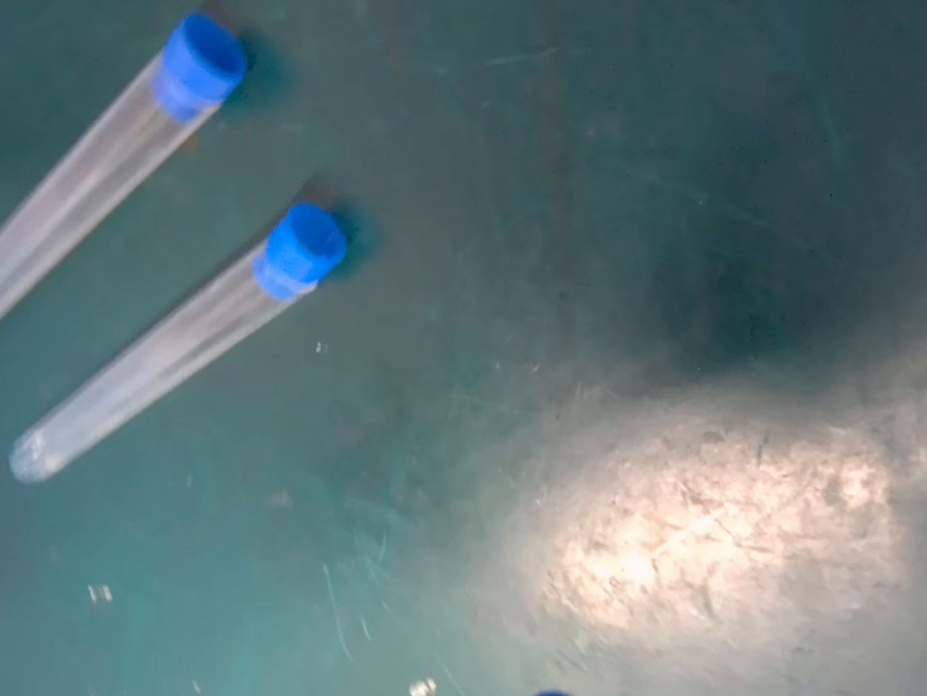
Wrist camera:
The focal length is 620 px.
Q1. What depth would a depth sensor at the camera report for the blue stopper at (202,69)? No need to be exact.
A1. About 15 centimeters from the camera.

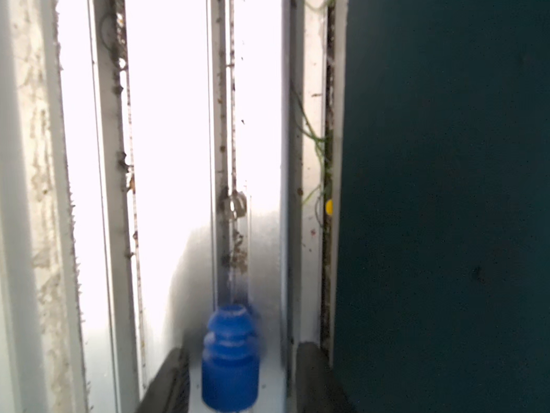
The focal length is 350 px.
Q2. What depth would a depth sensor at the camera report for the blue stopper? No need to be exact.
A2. About 9 centimeters from the camera.

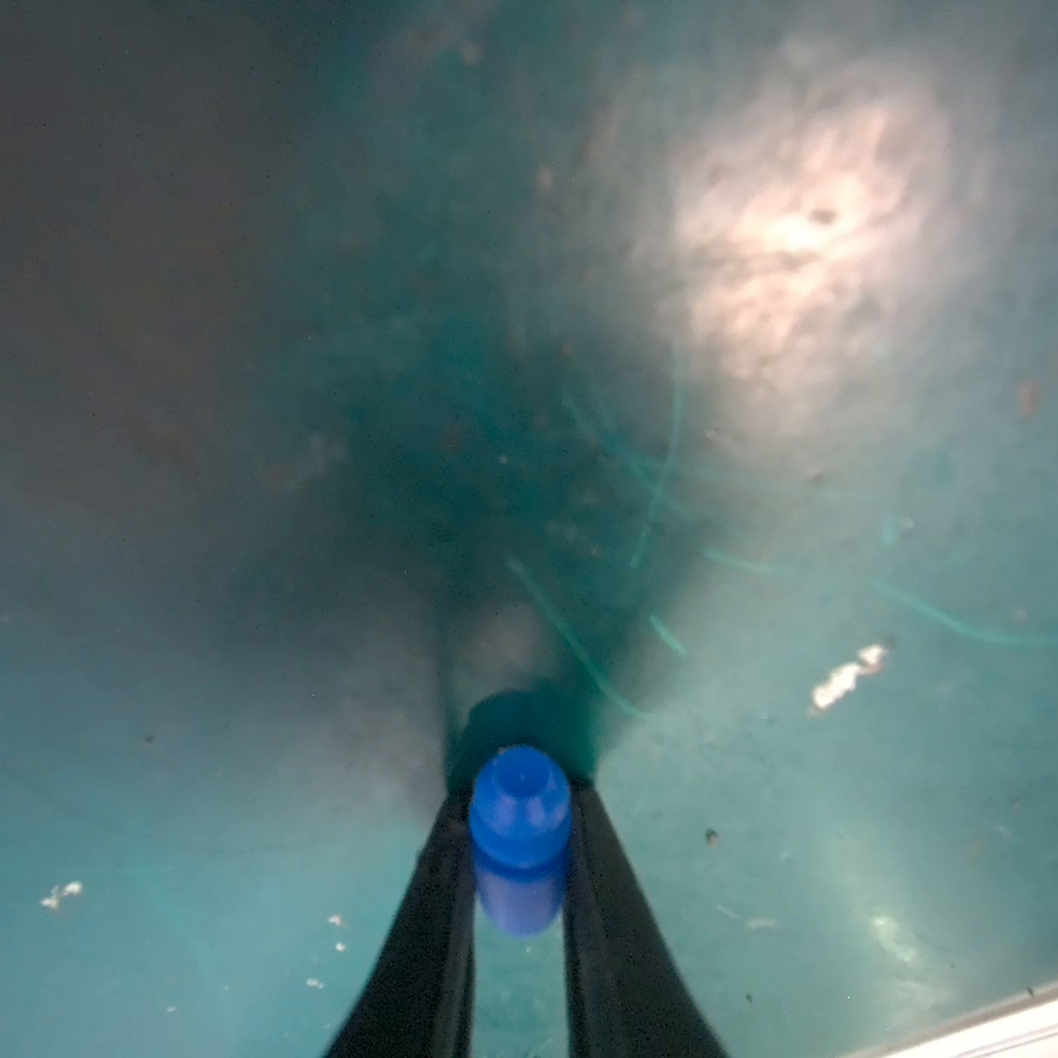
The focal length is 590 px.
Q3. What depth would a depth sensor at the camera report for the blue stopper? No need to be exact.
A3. About 8 centimeters from the camera.

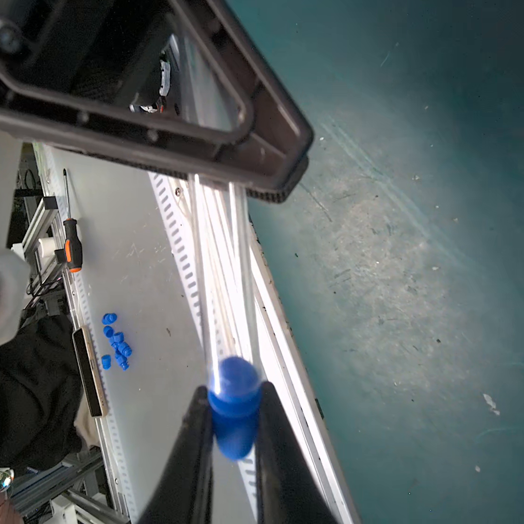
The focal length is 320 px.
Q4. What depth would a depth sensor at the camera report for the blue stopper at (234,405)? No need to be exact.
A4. About 8 centimeters from the camera.

